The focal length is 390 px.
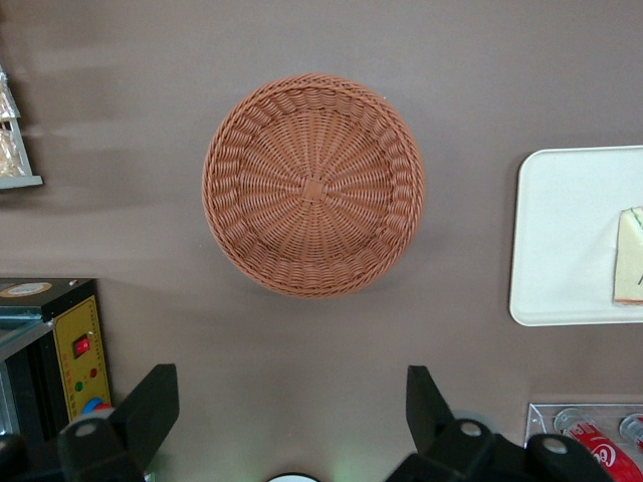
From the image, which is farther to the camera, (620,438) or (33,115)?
(620,438)

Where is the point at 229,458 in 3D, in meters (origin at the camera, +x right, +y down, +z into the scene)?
(-0.166, 0.372, 0.678)

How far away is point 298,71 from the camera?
0.530 m

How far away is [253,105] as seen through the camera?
492 mm

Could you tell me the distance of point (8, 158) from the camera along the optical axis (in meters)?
0.536

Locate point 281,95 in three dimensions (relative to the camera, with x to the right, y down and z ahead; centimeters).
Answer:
(-5.4, -19.1, 49.4)

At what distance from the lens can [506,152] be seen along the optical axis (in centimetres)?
54.7

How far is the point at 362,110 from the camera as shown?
505 millimetres

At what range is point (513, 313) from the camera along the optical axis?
0.597 metres

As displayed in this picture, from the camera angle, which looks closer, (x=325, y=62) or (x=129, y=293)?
(x=325, y=62)

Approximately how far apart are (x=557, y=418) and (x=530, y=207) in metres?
0.356

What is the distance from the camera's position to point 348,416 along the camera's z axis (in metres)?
0.653

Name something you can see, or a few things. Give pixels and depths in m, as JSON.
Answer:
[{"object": "tray", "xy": [563, 241], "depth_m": 0.573}, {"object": "basket", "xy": [313, 186], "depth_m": 0.551}, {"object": "yellow switch panel", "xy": [75, 351], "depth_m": 0.553}]

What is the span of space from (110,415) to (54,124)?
59.1cm

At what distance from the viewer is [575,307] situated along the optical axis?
596 millimetres

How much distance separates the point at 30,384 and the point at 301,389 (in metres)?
0.375

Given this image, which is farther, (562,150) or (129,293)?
(129,293)

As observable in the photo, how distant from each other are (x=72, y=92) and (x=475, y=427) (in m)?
0.647
